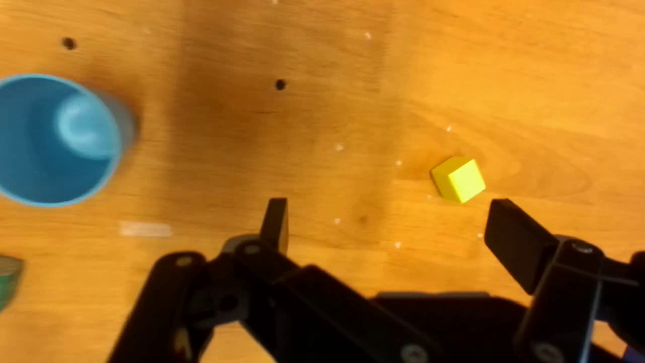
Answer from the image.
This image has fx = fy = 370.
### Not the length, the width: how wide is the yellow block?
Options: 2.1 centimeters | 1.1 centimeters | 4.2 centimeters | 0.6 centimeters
4.2 centimeters

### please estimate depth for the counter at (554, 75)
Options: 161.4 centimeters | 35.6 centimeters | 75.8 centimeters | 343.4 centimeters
35.6 centimeters

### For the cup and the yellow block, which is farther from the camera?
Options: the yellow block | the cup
the yellow block

